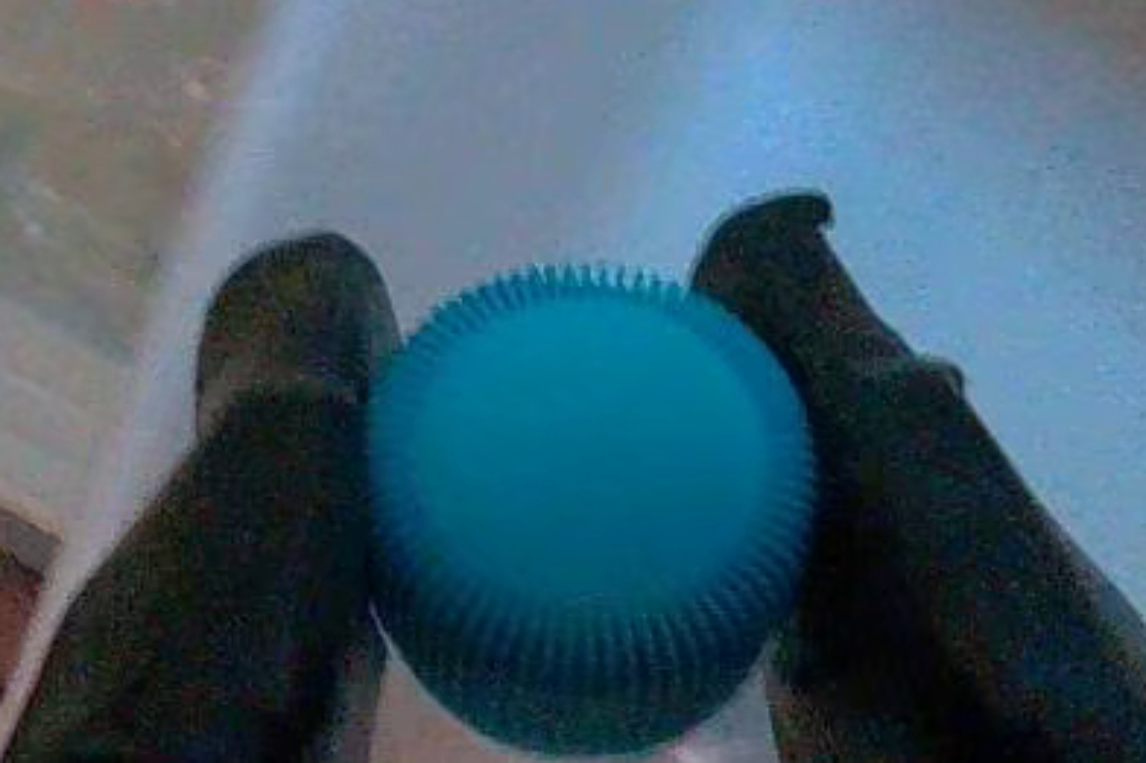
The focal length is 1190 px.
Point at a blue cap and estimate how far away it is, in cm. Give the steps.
Location: (589, 439)
Edge pixels: (590, 270), (590, 752)
Apparent span = 752 - 270 = 482 px
Real span ≈ 3.0 cm
Depth = focal length * real span / apparent span = 1190 * 3.0 / 482 = 7.4 cm
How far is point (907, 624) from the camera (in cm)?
6.2
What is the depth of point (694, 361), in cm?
7.6
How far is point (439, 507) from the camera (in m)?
0.072
